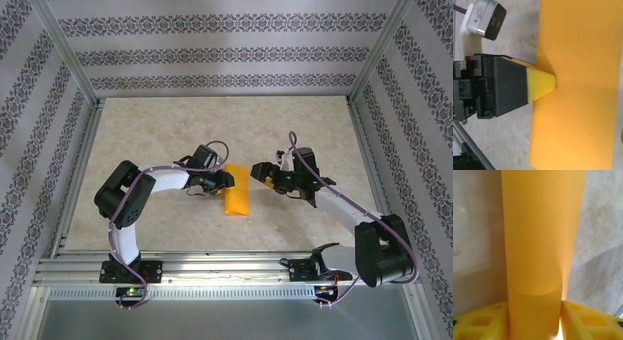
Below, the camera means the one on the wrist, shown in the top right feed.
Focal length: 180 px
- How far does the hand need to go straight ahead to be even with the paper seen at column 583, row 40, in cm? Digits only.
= 12.2
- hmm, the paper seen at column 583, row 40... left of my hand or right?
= right
